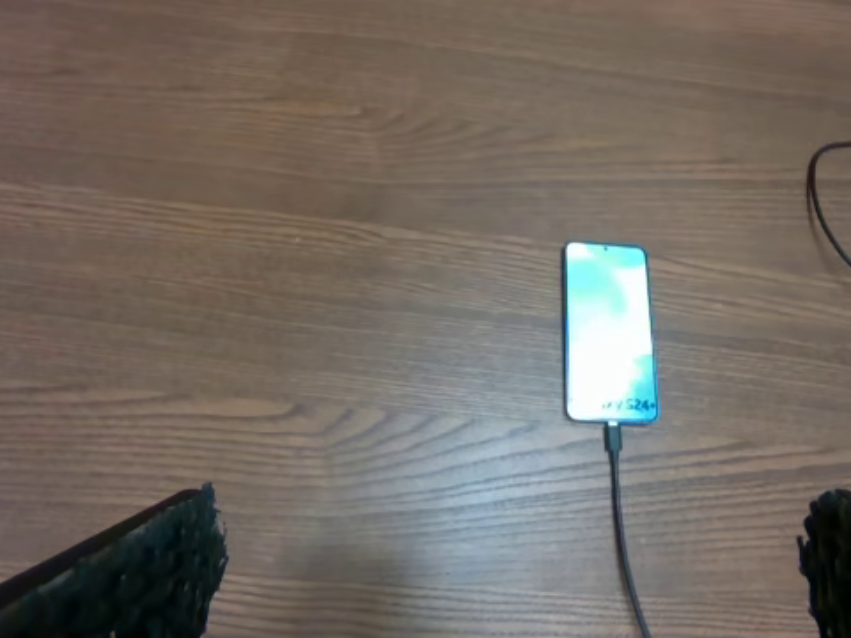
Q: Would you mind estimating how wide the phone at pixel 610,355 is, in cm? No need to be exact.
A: About 7 cm, judging by the image.
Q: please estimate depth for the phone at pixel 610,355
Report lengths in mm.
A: 472 mm or so.
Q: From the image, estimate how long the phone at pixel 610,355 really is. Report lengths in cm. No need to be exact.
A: 15 cm, roughly.
